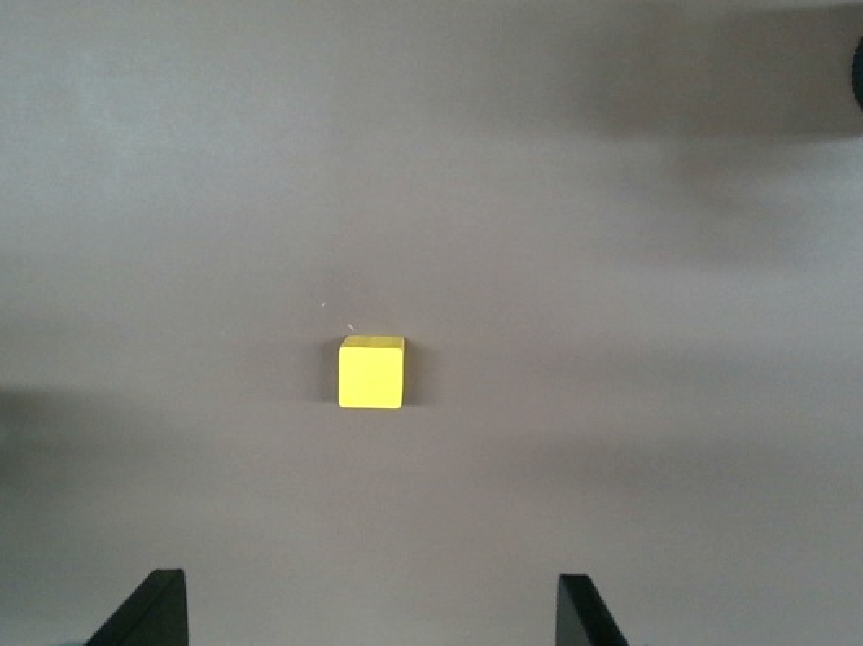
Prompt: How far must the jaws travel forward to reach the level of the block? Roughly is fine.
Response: 33 cm

